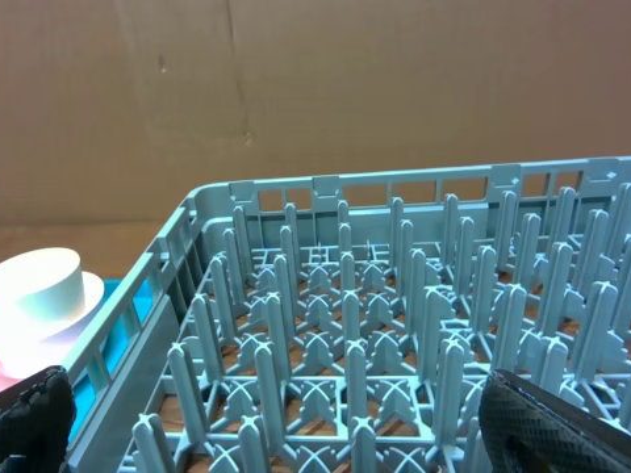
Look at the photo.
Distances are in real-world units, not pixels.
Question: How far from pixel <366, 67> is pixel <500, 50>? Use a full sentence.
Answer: Measured point to point, pixel <500, 50> and pixel <366, 67> are 6.2 in apart.

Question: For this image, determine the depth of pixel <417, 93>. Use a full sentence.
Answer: The distance between the camera and pixel <417, 93> comes out to 21.8 in.

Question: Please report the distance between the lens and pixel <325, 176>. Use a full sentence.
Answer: The camera is separated from pixel <325, 176> by 18.6 in.

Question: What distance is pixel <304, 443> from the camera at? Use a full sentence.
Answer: The estimated depth of pixel <304, 443> from the camera is 10.7 in.

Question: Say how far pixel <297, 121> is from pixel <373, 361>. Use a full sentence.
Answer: The 3D distance between pixel <297, 121> and pixel <373, 361> comes to 13.9 in.

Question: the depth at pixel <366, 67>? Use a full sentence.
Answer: Pixel <366, 67> appears at a camera distance of 21.4 in.

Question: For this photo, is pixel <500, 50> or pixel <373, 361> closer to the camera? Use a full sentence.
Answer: Of pixel <373, 361> and pixel <500, 50>, the one nearer the lens is pixel <373, 361>.

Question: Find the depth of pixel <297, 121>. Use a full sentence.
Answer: From the lens, pixel <297, 121> is about 22.7 in away.

